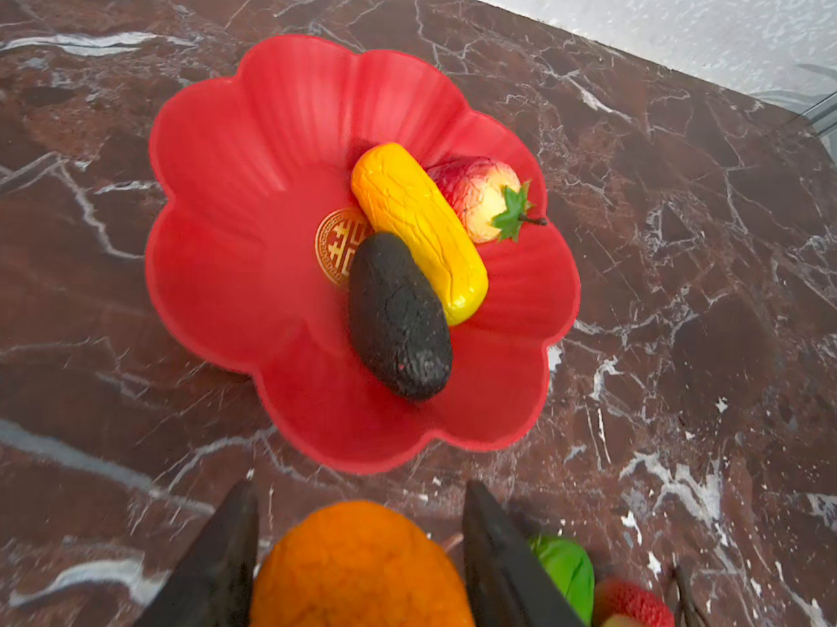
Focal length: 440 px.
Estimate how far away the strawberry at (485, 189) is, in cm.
27.7
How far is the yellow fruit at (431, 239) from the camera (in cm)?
26.3
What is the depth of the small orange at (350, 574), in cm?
8.2
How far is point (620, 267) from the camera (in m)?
0.371
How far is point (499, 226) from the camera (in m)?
0.274
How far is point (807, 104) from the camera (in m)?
0.649
